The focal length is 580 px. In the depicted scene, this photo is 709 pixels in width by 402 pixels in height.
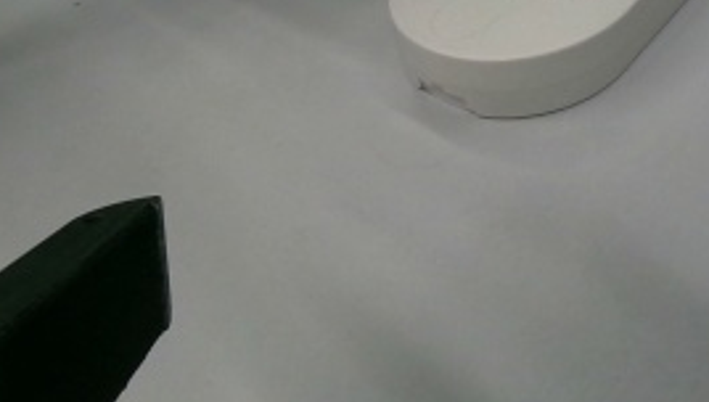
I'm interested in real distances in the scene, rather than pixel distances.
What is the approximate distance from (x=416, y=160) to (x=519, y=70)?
51 millimetres

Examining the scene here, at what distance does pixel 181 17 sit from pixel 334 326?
22.9 centimetres

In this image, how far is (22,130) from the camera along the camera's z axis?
0.314 metres

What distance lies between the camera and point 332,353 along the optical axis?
0.183 metres

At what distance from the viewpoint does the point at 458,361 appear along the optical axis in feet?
0.556

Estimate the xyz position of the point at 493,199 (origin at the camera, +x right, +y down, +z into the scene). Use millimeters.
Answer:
(48, -1, 197)

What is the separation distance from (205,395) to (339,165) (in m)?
0.096

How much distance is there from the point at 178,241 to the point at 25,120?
0.505 ft

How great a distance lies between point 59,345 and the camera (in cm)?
7.1

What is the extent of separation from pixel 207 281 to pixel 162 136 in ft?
0.301

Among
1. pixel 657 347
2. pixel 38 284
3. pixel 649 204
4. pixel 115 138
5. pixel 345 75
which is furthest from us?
pixel 115 138

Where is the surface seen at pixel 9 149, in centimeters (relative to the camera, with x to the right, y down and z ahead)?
(-18.0, -2.7, 30.7)

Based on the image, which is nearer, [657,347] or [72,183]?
[657,347]

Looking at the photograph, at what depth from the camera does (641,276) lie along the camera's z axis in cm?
16.6

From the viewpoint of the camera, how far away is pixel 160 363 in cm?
20.0

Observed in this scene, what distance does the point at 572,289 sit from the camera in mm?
171

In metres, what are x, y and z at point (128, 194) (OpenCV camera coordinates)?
(-0.099, -0.003, 0.257)

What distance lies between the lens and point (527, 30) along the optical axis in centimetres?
19.6

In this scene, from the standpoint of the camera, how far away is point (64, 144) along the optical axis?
295mm

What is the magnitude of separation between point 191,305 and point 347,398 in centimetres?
7.1

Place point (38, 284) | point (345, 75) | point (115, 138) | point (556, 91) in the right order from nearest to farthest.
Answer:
point (38, 284), point (556, 91), point (345, 75), point (115, 138)

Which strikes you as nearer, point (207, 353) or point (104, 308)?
point (104, 308)

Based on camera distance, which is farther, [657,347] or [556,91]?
[556,91]
